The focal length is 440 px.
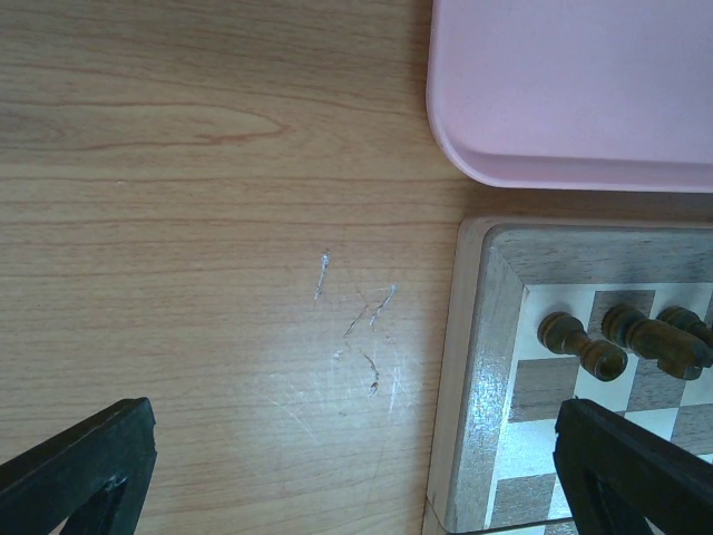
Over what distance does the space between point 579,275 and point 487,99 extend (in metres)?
0.08

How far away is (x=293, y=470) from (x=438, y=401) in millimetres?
75

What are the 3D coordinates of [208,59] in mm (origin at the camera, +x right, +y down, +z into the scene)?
(-49, -72, 148)

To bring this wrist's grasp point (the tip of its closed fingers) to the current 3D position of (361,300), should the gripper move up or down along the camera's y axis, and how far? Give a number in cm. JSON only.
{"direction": "up", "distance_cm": 2.1}

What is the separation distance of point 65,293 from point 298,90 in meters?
0.11

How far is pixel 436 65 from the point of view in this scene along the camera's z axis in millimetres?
157

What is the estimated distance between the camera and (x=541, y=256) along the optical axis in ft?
0.55

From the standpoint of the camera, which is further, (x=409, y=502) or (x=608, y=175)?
(x=409, y=502)

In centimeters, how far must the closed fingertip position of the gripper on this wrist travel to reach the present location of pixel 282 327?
9.1

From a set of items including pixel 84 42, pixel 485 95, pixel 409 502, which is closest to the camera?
pixel 84 42

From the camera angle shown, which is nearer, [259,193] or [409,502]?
[259,193]

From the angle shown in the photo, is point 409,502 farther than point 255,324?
Yes

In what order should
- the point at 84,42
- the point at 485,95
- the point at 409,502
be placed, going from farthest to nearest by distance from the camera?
the point at 409,502
the point at 485,95
the point at 84,42

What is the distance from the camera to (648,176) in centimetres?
18.6

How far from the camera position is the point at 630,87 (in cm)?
18.0

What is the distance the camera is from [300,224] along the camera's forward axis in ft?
0.56

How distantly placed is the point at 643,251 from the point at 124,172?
203 mm

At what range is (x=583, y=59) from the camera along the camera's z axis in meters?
0.17

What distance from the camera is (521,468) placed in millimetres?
197

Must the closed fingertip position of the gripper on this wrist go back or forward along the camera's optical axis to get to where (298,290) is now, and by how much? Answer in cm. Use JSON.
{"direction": "forward", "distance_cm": 8.2}

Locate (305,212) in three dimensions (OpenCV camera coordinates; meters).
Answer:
(-0.018, -0.022, 0.169)

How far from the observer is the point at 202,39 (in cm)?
14.6

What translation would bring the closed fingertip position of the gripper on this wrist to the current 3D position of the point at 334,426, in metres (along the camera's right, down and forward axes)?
(-0.009, 0.037, 0.104)

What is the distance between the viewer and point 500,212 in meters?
0.19

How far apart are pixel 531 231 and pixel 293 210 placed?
0.09m

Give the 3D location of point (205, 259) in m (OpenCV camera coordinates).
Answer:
(-0.056, -0.004, 0.166)

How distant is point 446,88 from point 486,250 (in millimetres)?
63
